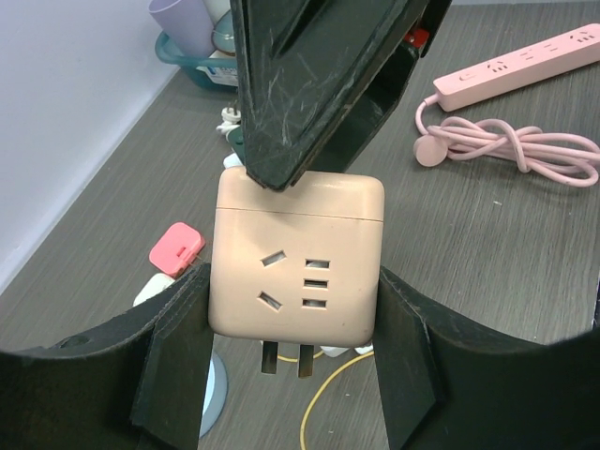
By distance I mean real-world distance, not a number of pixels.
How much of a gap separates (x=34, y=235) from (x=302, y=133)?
667mm

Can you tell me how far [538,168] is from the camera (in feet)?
1.195

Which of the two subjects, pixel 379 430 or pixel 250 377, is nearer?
pixel 379 430

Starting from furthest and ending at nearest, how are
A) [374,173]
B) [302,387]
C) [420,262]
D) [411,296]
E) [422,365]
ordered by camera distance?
[374,173], [420,262], [302,387], [411,296], [422,365]

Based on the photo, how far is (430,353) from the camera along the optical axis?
7.6 cm

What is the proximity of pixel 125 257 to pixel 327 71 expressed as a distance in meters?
0.489

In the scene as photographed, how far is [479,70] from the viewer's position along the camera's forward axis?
0.450 metres

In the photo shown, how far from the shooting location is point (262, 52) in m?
0.099

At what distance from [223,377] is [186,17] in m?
0.532

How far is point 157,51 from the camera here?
61.0 centimetres

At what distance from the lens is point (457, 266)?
368 mm

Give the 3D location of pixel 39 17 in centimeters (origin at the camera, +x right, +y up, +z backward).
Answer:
(-38.6, 31.0, -53.9)

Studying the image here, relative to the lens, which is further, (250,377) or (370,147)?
(370,147)

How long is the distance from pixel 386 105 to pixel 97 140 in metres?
0.634

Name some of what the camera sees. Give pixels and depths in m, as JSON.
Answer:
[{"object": "pink strip", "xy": [520, 54], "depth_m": 0.447}, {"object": "cube", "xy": [295, 262], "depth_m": 0.118}]

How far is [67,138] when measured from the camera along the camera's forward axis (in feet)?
2.008

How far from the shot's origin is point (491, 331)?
8.0 cm

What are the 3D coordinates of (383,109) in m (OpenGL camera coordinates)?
(0.040, 0.057, -0.179)
